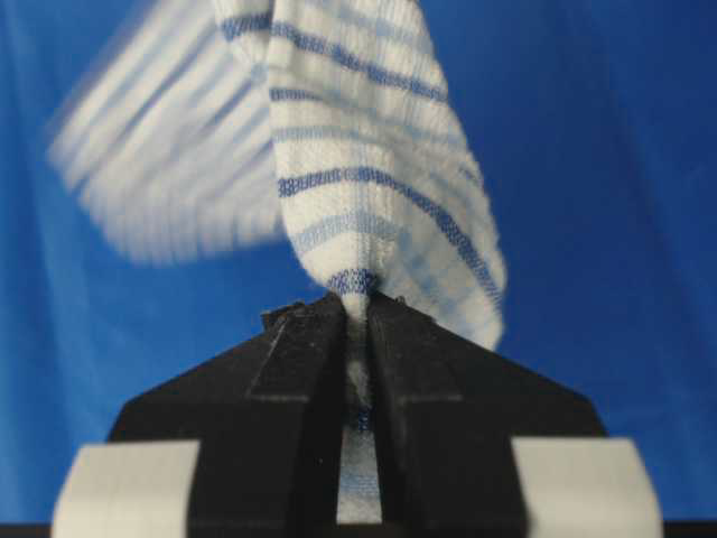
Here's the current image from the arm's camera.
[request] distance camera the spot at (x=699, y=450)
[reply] Roughly 331 millimeters
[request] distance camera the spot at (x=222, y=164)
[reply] Roughly 347 millimeters
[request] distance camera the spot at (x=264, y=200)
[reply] Roughly 343 millimeters
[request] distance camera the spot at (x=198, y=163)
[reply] Roughly 348 millimeters
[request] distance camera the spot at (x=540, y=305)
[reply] Roughly 344 millimeters
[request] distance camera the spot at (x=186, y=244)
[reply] Roughly 341 millimeters
